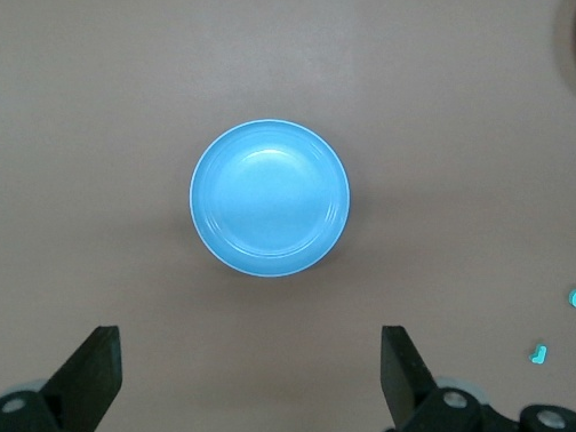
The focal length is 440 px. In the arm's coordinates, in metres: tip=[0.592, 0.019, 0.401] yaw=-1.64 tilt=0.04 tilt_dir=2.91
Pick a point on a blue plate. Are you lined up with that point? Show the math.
Blue plate: at (271, 199)
Going straight down, the gripper lands at: (274, 177)
Offset right in the image ≈ -0.004 m
Offset up in the image ≈ -0.028 m
Image right, in the arm's axes = (cos(yaw), sin(yaw)) = (cos(-1.64), sin(-1.64)) = (-0.069, -0.998)
Image up, in the arm's axes = (-sin(yaw), cos(yaw)) = (0.998, -0.069)
Move = offset right × image right + offset up × image up = -0.004 × (-0.069, -0.998) + (-0.028) × (0.998, -0.069) = (-0.028, 0.006) m
Goal = tip + move = (0.592, 0.019) + (-0.028, 0.006) = (0.564, 0.025) m
Length of the move = √((-0.028)² + 0.006²) = 0.029 m
Lined up (within 0.02 m)? 0.029 ≥ 0.02, so no
